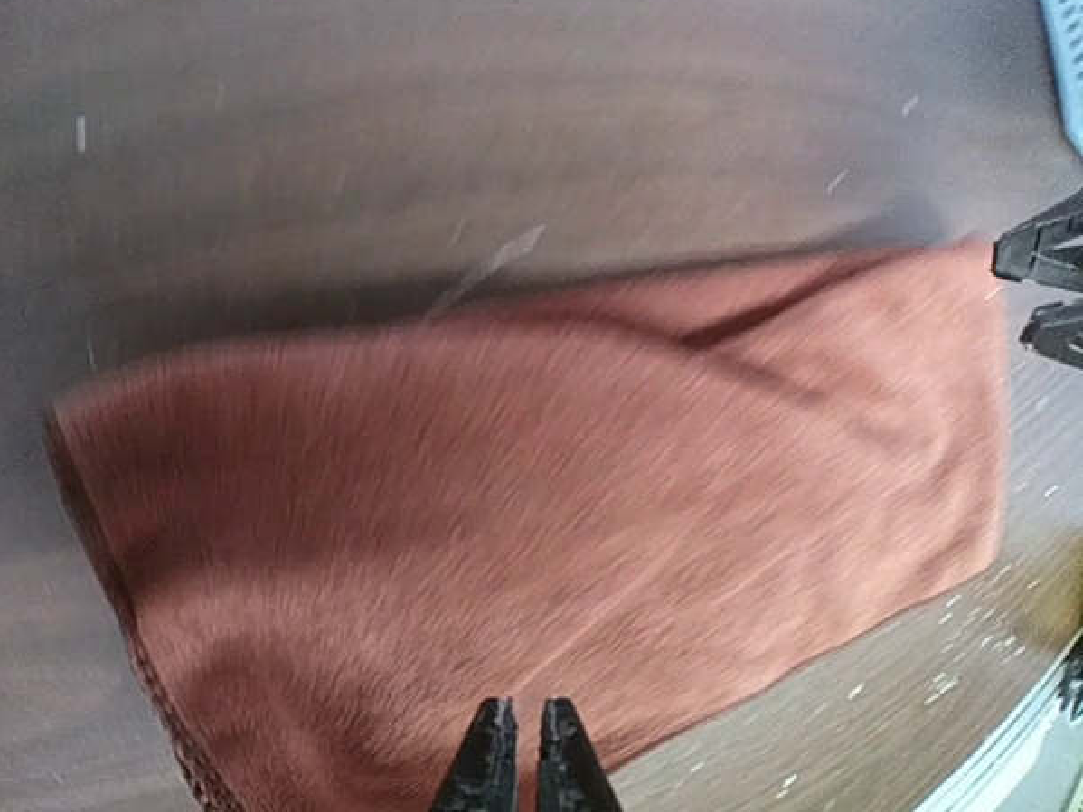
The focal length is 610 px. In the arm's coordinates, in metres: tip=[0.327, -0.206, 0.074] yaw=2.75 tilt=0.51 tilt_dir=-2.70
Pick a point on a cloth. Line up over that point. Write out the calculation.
Cloth: at (622, 496)
Where the gripper would land: (442, 607)
Offset right in the image ≈ 0.051 m
Offset up in the image ≈ 0.025 m
Image right, in the arm's axes = (cos(yaw), sin(yaw)) = (cos(2.75), sin(2.75)) = (-0.924, 0.382)
Image up, in the arm's axes = (-sin(yaw), cos(yaw)) = (-0.382, -0.924)
Move = offset right × image right + offset up × image up = 0.051 × (-0.924, 0.382) + 0.025 × (-0.382, -0.924) = (-0.057, -0.004) m
New position = tip + move = (0.327, -0.206) + (-0.057, -0.004) = (0.270, -0.210) m
Distance to move = √((-0.057)² + (-0.004)²) = 0.057 m
Lined up before the move (within 0.02 m)? 0.057 ≥ 0.02, so no
